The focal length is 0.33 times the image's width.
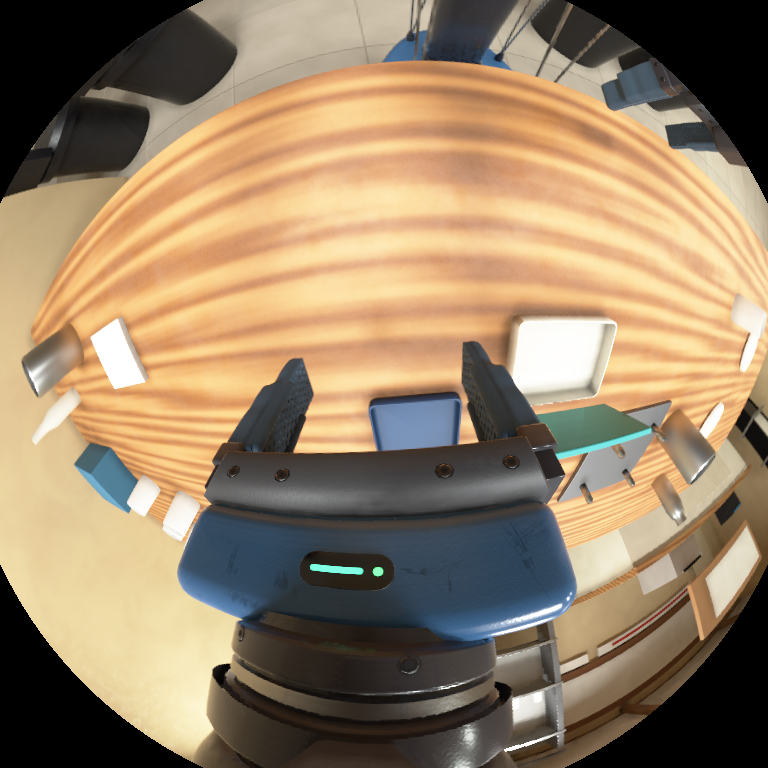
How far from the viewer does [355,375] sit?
318 mm

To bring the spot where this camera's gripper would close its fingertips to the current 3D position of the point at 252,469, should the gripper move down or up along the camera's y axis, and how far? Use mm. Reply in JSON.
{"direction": "down", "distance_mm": 34}

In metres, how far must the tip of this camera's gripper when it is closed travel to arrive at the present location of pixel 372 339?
0.14

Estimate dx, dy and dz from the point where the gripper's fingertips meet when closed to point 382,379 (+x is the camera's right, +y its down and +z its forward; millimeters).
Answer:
(-1, 3, 167)

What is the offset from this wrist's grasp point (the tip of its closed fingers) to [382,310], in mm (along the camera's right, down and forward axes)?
(-1, -71, 118)

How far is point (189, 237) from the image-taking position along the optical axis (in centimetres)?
21.5

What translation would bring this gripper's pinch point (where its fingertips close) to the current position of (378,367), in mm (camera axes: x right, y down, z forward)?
(-6, -11, 157)

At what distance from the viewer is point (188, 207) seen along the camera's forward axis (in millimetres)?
193

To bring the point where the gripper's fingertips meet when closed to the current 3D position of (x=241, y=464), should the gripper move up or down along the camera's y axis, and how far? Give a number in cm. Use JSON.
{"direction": "down", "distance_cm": 3.4}

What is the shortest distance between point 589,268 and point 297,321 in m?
0.36

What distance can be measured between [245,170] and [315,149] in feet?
0.27

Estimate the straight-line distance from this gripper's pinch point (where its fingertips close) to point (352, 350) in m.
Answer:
0.15

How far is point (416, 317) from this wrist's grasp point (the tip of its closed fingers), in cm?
14.1

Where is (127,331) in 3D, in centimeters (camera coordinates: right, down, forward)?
(-44.9, -9.2, 27.9)

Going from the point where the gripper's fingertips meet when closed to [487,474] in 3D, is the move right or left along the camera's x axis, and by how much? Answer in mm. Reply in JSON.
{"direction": "right", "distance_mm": 26}

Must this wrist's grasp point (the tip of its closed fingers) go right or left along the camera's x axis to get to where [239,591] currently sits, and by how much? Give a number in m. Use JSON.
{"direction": "left", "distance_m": 0.030}

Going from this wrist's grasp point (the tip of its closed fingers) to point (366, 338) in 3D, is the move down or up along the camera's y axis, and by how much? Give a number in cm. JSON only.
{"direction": "up", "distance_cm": 4.3}

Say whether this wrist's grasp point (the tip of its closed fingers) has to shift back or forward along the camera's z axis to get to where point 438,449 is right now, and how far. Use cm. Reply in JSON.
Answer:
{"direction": "back", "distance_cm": 8.8}

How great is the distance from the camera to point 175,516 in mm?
502

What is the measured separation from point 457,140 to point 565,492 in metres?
0.68
